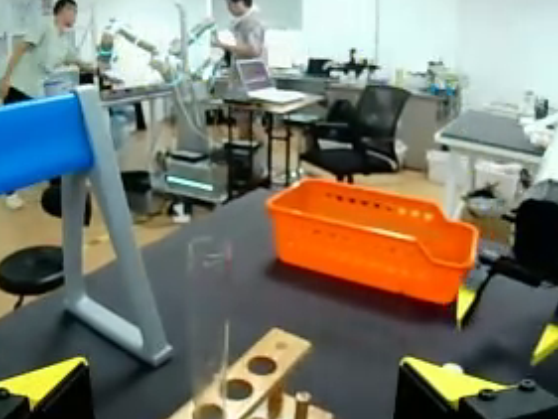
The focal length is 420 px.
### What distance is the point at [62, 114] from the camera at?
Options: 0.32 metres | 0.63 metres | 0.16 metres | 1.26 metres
0.32 metres

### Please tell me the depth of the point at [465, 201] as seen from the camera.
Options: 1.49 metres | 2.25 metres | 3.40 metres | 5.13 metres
2.25 metres

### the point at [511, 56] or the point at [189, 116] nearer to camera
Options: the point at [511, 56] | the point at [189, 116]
the point at [189, 116]

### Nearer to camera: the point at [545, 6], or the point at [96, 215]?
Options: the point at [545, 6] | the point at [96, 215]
the point at [96, 215]

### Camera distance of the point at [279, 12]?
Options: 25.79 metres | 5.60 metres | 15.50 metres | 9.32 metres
5.60 metres

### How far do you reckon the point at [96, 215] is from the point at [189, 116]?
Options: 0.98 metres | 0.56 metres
0.98 metres

